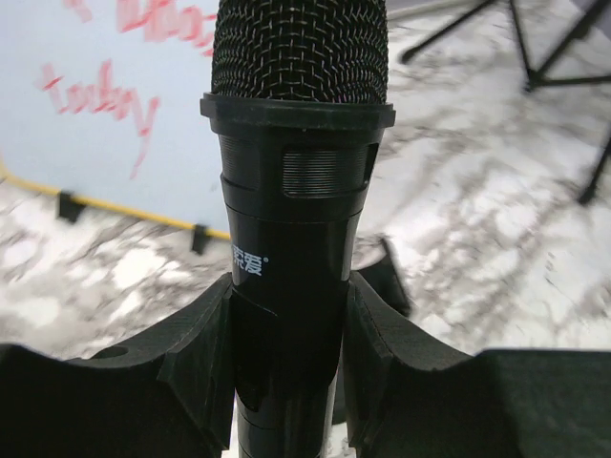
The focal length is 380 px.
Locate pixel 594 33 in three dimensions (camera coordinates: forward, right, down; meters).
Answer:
(0.650, 0.501, -0.350)

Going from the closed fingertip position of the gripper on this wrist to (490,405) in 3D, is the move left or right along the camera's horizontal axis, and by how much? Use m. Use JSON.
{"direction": "right", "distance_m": 0.022}

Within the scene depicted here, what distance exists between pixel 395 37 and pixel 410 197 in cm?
29.4

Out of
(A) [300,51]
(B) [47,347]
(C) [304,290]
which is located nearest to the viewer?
(A) [300,51]

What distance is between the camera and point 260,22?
0.08 m

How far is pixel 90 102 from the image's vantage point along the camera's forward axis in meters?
0.36

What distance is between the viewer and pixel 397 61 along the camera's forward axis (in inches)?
22.65

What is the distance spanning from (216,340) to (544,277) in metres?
0.48

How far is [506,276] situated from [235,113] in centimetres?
45.2

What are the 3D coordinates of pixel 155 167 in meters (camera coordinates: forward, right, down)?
(0.380, -0.157, -0.068)

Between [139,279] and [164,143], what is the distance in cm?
14.9

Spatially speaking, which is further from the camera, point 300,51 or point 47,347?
point 47,347

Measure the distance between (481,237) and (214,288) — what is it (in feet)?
1.40

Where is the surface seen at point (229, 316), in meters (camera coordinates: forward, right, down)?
(0.107, -0.023, 0.024)

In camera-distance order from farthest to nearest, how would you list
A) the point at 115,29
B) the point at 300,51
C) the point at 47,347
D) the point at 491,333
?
the point at 491,333 > the point at 47,347 > the point at 115,29 > the point at 300,51

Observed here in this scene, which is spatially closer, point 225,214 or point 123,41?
point 123,41

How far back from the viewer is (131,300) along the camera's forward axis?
395 millimetres

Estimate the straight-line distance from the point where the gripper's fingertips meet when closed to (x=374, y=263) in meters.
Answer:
0.30

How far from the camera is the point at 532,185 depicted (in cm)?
50.7

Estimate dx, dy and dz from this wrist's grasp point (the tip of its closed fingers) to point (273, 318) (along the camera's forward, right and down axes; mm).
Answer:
(-39, -4, 6)

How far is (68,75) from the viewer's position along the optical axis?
0.35m

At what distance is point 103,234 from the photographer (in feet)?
1.38

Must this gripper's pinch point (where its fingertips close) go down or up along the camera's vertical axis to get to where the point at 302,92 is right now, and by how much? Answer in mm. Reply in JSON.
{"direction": "up", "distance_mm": 51}

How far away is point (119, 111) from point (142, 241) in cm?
14.3

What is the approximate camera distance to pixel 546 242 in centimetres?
47.4

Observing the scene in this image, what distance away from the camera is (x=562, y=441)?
29mm

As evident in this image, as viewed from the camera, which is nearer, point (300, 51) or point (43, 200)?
point (300, 51)
